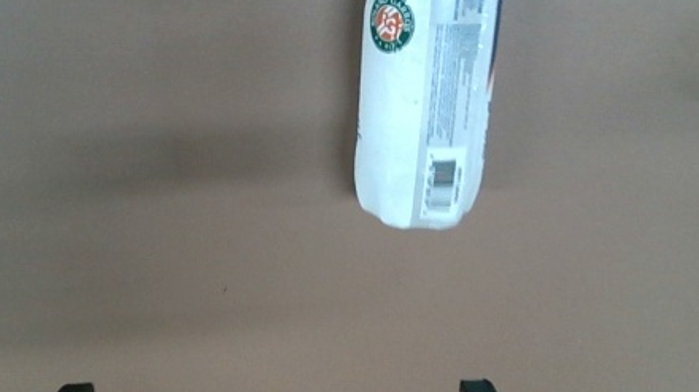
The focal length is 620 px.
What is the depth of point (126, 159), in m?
0.395
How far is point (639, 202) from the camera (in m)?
0.415
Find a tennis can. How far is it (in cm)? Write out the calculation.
Position in the image: (431, 21)
Opposite edges: (363, 15), (498, 24)
Size in the image = √((498 − 363)² + (24 − 15)²) = 135 px
Actual size ≈ 6.8 cm
Depth = focal length × actual size / size in the image = 620 × 6.8 / 135 = 31.2 cm
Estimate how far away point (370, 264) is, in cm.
42.8
